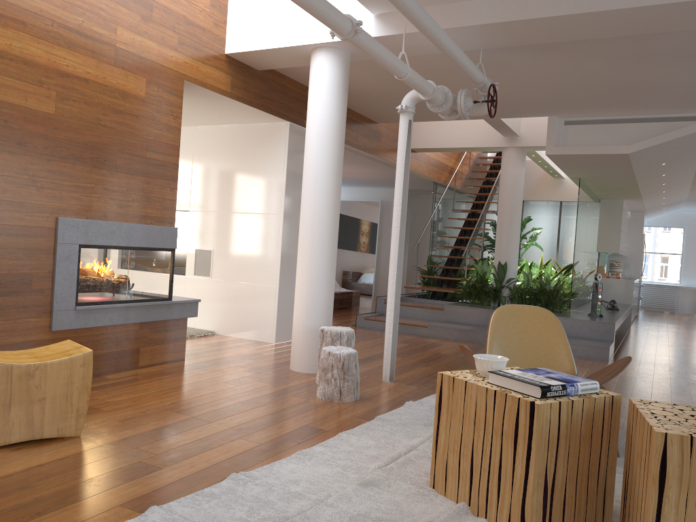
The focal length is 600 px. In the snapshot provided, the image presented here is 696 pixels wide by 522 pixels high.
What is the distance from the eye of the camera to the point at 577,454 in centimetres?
227

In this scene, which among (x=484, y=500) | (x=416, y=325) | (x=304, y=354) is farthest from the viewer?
(x=416, y=325)

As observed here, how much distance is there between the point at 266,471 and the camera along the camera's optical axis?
270 cm

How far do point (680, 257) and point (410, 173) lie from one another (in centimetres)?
928

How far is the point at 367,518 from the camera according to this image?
2.27 metres

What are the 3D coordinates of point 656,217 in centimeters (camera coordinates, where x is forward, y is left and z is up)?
(1506, -772, 108)

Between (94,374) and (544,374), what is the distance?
3.15 metres

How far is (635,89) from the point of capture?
568 cm

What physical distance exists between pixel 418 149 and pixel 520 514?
7.33 meters

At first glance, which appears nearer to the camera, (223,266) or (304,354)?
(304,354)

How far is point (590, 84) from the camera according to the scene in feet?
18.4

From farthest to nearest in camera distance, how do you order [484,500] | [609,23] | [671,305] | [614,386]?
[671,305]
[614,386]
[609,23]
[484,500]

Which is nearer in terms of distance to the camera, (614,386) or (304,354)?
(304,354)

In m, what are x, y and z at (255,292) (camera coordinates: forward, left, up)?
(6.31, 0.97, -0.33)

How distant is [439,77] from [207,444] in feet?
13.5

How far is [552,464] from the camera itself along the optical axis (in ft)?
7.21

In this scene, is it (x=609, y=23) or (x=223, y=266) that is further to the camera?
(x=223, y=266)

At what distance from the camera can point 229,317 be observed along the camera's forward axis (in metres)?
6.47

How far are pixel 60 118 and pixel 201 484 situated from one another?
2.59 m

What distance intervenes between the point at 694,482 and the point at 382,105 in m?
5.74

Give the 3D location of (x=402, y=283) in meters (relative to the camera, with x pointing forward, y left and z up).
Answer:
(12.94, -1.17, -0.49)

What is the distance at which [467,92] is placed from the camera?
4.80 m

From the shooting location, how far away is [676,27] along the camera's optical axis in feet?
13.0
